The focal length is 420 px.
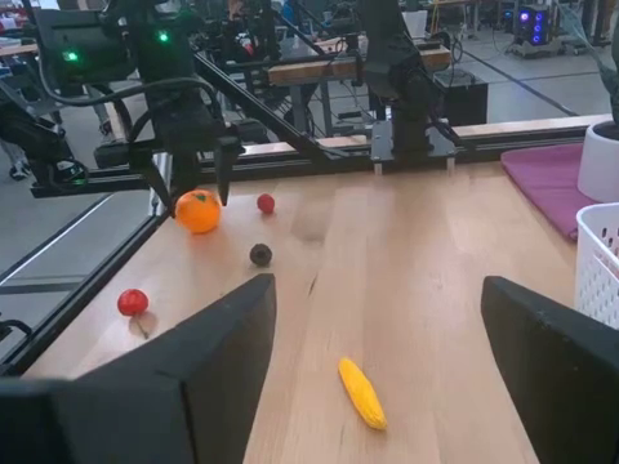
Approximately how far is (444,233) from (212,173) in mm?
409

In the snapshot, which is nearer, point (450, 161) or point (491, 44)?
point (450, 161)

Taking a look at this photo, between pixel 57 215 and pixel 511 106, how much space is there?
3.470m

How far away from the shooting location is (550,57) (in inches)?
191.70

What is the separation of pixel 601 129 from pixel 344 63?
61.77 inches

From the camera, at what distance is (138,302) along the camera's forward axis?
408 mm

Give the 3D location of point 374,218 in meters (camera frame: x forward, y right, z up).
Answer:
(0.515, 0.082, 0.017)

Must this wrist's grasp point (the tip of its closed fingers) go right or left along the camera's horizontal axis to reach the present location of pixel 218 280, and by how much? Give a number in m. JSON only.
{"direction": "left", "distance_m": 0.115}

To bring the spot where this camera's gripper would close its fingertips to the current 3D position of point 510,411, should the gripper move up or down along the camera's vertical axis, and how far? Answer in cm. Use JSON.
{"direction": "down", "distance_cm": 9.9}

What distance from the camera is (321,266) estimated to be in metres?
0.442

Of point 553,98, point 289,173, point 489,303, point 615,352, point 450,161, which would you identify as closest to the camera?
point 615,352

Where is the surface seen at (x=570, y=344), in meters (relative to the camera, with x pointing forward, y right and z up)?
(0.069, 0.046, -0.020)

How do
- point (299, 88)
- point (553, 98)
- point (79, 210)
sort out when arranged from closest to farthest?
point (299, 88), point (79, 210), point (553, 98)

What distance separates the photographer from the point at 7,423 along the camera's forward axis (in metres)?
0.037

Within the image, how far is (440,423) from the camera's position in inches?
10.31

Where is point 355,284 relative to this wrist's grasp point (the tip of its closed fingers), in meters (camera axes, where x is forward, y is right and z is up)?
(0.297, 0.026, -0.033)

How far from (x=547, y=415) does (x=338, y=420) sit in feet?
0.728

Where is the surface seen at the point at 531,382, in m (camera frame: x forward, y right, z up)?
(0.081, 0.045, -0.031)

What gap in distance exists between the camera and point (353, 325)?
35.4 cm

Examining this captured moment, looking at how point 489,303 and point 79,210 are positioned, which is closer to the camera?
point 489,303

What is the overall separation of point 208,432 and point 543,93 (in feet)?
13.644

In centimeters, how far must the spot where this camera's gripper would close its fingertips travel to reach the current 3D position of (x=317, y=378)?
22.4

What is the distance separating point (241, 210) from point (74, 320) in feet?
0.813

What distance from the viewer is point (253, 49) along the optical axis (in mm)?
2126

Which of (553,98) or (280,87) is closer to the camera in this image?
(280,87)

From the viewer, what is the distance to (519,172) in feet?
1.793

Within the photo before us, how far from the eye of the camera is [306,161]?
0.681 m
